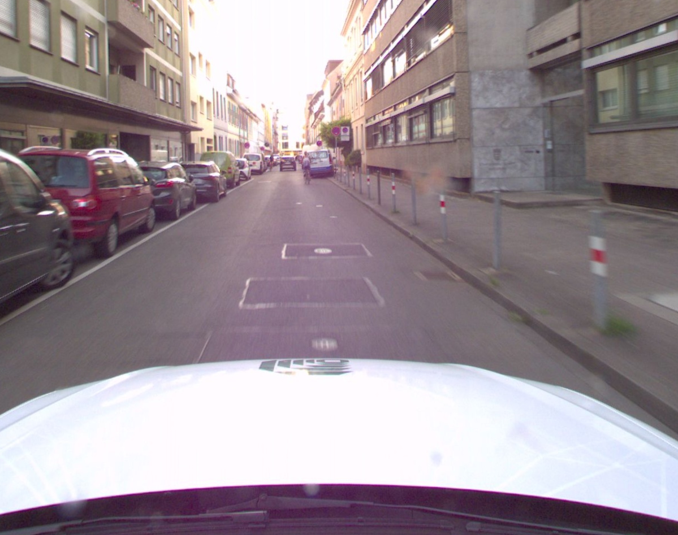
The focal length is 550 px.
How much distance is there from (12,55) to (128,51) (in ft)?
39.0

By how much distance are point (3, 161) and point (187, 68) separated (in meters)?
29.0

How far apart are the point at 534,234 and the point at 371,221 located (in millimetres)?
4170

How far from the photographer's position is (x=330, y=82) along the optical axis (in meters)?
69.5

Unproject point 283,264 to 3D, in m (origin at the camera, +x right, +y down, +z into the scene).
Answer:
(-0.82, -0.06, 7.99)

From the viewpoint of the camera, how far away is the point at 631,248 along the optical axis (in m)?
7.93

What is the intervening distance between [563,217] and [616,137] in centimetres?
224

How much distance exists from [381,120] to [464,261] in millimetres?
22738

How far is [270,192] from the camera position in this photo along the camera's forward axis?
75.8 feet

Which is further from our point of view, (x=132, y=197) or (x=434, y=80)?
(x=434, y=80)

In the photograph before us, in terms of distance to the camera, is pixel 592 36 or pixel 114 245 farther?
pixel 592 36

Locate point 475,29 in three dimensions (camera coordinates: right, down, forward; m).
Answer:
(3.99, -6.77, 15.24)

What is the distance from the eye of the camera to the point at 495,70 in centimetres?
1551

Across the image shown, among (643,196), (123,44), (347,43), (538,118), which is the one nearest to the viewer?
(643,196)

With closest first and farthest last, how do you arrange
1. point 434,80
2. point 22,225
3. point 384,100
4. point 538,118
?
point 22,225 → point 538,118 → point 434,80 → point 384,100

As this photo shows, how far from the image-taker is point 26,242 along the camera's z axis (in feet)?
18.2

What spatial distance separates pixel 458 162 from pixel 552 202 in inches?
142

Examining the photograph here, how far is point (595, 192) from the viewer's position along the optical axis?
48.8ft

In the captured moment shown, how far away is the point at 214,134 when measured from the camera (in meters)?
42.3

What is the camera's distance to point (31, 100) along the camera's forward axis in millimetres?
12901

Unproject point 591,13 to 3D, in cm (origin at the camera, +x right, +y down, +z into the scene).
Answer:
(573, -563, 1197)

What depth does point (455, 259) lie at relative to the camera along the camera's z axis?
793cm

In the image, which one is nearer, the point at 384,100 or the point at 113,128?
the point at 113,128
